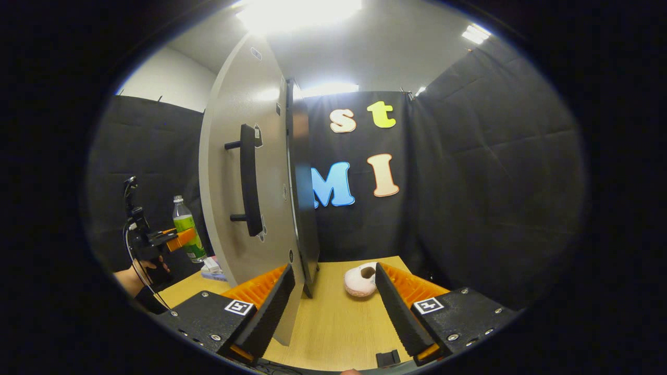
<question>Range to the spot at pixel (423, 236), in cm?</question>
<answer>82.4 cm</answer>
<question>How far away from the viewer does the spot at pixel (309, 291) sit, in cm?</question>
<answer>55.7 cm</answer>
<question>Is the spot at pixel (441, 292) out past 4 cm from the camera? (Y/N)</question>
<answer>Y</answer>
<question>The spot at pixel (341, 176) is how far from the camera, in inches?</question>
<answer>38.9 in</answer>
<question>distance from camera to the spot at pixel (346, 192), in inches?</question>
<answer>38.4 in</answer>
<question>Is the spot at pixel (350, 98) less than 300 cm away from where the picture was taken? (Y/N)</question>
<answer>Y</answer>
